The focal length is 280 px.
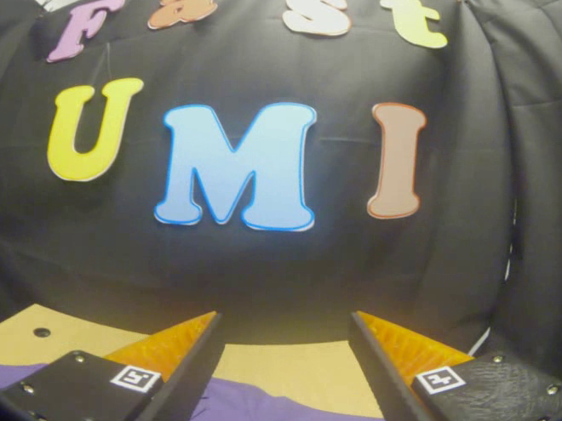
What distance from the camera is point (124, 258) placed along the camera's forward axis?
0.61 m

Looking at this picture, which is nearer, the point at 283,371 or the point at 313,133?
the point at 283,371

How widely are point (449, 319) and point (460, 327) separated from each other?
2.61 inches

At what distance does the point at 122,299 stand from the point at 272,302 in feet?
1.34

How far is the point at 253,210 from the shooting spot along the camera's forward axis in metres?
0.62

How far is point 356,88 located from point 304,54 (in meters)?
0.18

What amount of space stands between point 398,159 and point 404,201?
0.412 ft

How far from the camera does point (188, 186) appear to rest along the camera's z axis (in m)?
0.61

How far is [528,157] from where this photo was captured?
539 mm

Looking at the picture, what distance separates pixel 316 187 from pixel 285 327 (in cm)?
42.1

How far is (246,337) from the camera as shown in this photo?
0.66 m

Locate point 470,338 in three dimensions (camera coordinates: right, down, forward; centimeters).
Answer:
(61.2, 50.0, 65.1)

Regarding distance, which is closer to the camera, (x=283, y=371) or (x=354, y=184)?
(x=283, y=371)

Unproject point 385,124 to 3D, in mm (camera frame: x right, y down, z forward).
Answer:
(276, -256, 655)

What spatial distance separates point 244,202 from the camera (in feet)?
2.05

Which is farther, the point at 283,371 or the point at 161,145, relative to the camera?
the point at 161,145

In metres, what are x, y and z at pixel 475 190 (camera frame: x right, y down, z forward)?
(0.558, -0.054, 0.644)

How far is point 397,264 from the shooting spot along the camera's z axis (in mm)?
687

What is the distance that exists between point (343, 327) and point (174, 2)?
136.1 centimetres

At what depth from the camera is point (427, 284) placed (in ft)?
2.26

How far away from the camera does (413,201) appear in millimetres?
666
